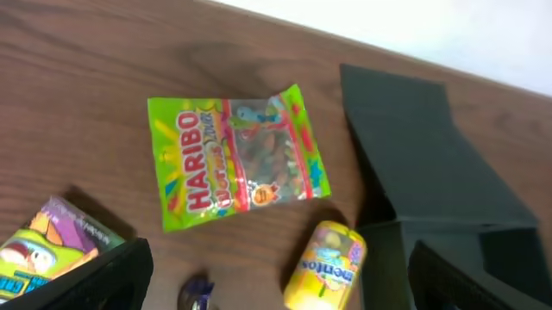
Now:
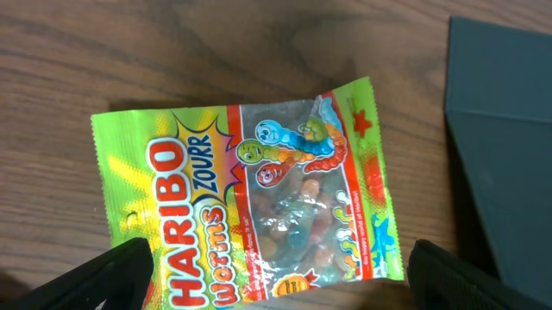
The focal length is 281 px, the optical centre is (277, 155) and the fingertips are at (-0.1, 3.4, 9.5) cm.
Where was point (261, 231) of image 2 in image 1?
[244, 160]
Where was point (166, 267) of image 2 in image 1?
[185, 186]
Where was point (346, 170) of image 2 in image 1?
[289, 129]
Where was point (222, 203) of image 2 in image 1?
[220, 145]
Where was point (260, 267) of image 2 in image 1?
[244, 179]
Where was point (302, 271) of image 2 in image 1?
[269, 184]
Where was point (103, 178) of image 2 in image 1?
[151, 132]
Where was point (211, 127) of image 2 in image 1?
[213, 108]
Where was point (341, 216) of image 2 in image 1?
[289, 154]
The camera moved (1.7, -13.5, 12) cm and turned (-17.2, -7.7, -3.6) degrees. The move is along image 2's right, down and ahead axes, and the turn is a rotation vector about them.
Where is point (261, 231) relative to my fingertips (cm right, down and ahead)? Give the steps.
In image 1: (244, 160)
Lens distortion: small
Corrected for the turn = (244, 160) rotated by (17.2, 7.7, 3.6) degrees = (284, 73)
Disparity in y = 73 - 231 = -158 px
Pixels from centre = 73 - 155 = -82 px
Depth = (focal length * move down - pixels from centre * move ahead) / disparity = (281 * (-13.5) - (-82) * 12) / (-158) = (-3793.5 - (-984)) / (-158) = -2809.5 / (-158) = 17.8 cm
Right of the camera = (x - centre x) * depth / focal length = (261 - 277) * 17.8 / 281 = -1.0 cm
Down from the camera = (y - centre y) * depth / focal length = (231 - 155) * 17.8 / 281 = 4.8 cm
From the fingertips = (right, down, depth) - fingertips = (-1.0, 4.8, 17.8) - (-0.1, 3.4, 9.5) = (-0.9, 1.4, 8.3) cm
Between the fingers? no
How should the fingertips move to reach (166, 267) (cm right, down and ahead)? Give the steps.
In image 1: (185, 186)
Lens distortion: small
Corrected for the turn = (185, 186) rotated by (17.2, 7.7, 3.6) degrees = (225, 97)
Disparity in y = 97 - 267 = -170 px
Pixels from centre = 97 - 155 = -58 px
Depth = (focal length * move down - pixels from centre * move ahead) / disparity = (281 * (-13.5) - (-58) * 12) / (-170) = (-3793.5 - (-696)) / (-170) = -3097.5 / (-170) = 18.2 cm
Right of the camera = (x - centre x) * depth / focal length = (166 - 277) * 18.2 / 281 = -7.2 cm
Down from the camera = (y - centre y) * depth / focal length = (267 - 155) * 18.2 / 281 = 7.3 cm
From the fingertips = (right, down, depth) - fingertips = (-7.2, 7.3, 18.2) - (-0.1, 3.4, 9.5) = (-7.1, 3.9, 8.7) cm
Between the fingers? no
